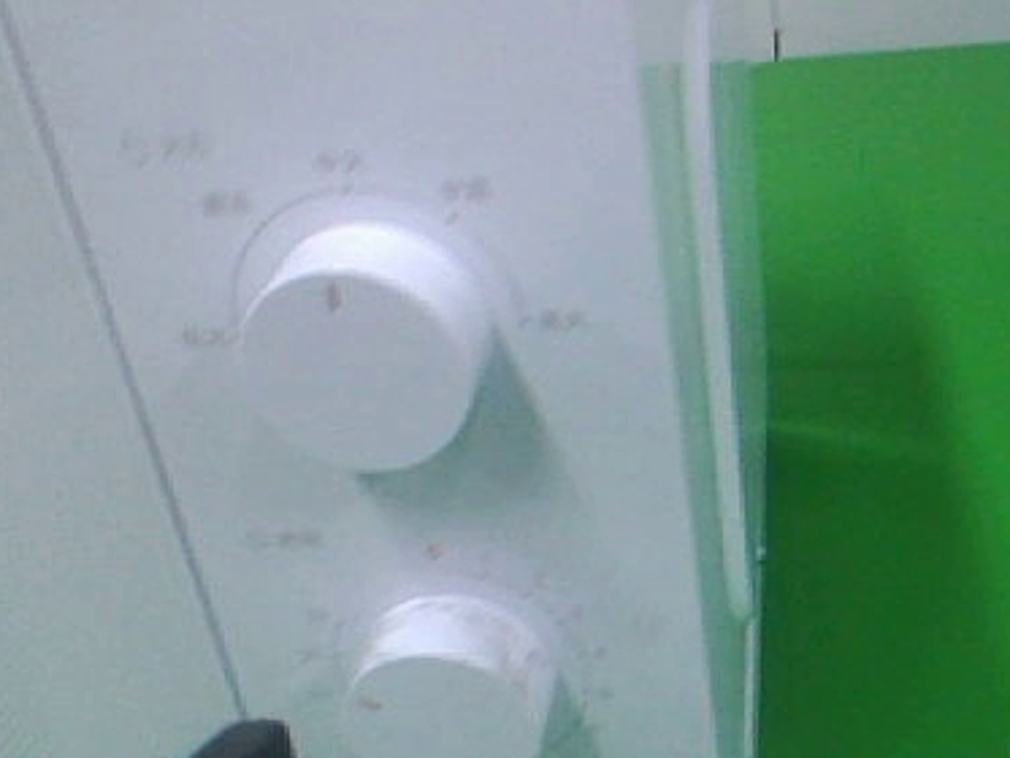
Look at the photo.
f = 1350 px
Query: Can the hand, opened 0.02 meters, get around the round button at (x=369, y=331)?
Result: No.
